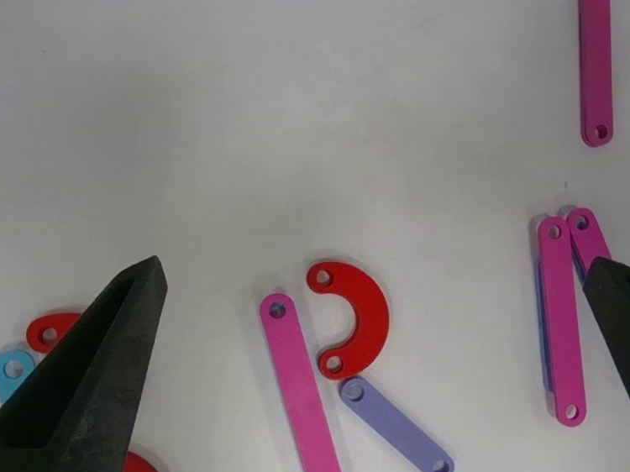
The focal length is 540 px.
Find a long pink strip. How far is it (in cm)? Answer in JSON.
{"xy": [553, 233], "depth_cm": 33.7}
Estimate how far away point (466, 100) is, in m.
0.335
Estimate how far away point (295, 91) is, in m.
0.316
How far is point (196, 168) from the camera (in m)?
0.307
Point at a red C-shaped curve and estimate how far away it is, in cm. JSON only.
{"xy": [333, 278], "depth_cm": 31.6}
